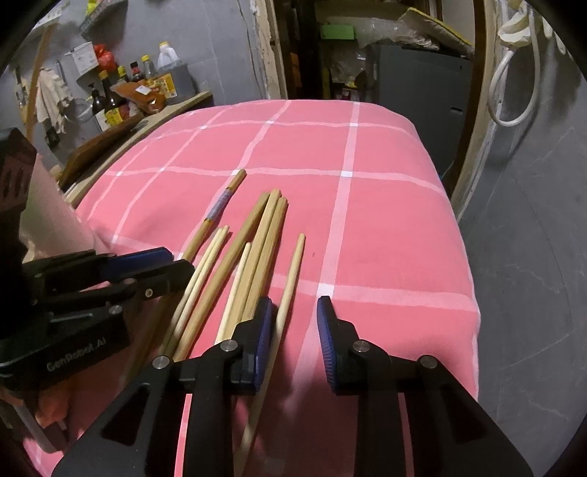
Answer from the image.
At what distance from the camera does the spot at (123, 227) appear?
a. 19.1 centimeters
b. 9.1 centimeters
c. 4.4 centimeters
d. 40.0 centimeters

a. 19.1 centimeters

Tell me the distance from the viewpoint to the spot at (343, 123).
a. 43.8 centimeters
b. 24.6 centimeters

b. 24.6 centimeters

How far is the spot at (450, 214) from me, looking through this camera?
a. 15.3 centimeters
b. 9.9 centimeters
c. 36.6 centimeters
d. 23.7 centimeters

a. 15.3 centimeters

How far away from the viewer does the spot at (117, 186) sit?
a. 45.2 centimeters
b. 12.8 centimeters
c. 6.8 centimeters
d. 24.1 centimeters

d. 24.1 centimeters

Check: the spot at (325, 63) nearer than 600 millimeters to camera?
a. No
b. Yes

a. No

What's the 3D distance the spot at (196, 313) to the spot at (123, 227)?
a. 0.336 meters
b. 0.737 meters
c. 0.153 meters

c. 0.153 meters

